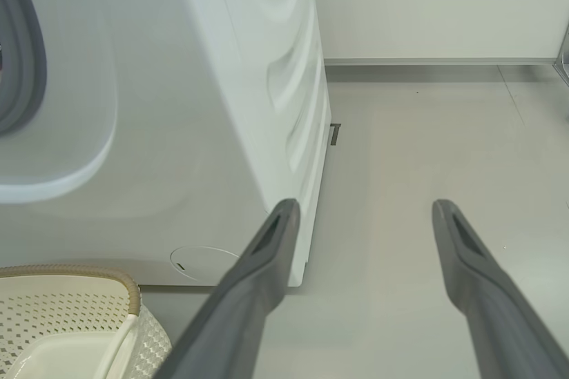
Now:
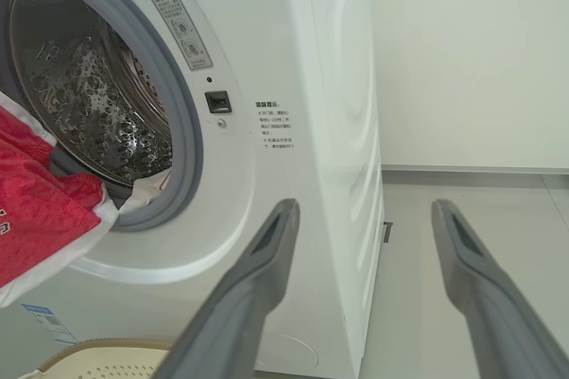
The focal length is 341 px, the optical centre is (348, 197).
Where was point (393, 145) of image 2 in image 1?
[334, 33]
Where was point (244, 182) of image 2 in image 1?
[102, 51]
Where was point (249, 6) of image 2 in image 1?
out of view
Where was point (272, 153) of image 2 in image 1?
out of view
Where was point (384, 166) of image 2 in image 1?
[327, 60]
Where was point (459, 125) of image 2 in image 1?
[411, 4]
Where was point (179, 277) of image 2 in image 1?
[61, 190]
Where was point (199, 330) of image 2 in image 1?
on the gripper
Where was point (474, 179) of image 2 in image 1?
[428, 74]
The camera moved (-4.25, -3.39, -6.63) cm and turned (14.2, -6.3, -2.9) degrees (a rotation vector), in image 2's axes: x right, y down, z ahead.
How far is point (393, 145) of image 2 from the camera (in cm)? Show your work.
Same point in image 1: (334, 33)
Lens distortion: small
Corrected for the turn = (334, 33) rotated by (-14.2, 6.3, 2.9) degrees = (377, 128)
Disparity in y = 128 − 145 = -17 px
Pixels from centre = 128 − 197 = -69 px
Depth = (focal length × move down − pixels from centre × move ahead) / disparity = (341 × (-3.39) − (-69) × (-6.63)) / (-17) = (-1155.99 − 457.47) / (-17) = -1613.46 / (-17) = 94.9 cm
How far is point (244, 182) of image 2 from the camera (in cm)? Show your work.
Same point in image 1: (102, 51)
Lens distortion: small
Corrected for the turn = (102, 51) rotated by (-14.2, 6.3, 2.9) degrees = (174, 140)
Disparity in x = 174 − 244 = -70 px
Pixels from centre = 174 − 348 = -174 px
Depth = (focal length × move right − pixels from centre × move ahead) / disparity = (341 × (-4.25) − (-174) × (-6.63)) / (-70) = (-1449.25 − 1153.62) / (-70) = -2602.87 / (-70) = 37.2 cm
